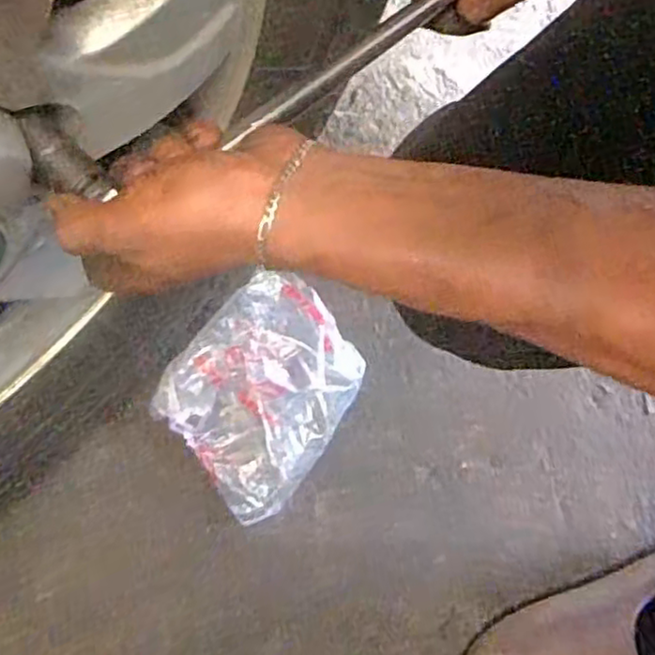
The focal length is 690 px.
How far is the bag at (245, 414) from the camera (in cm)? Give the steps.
Endpoints: (334, 315), (201, 466)
True size: about 18.2 cm
Apparent size = sqrt((334 - 201)^2 + (466 - 315)^2) = 201 px
Depth = focal length * true size / apparent size = 690 * 18.2 / 201 = 62.5 cm
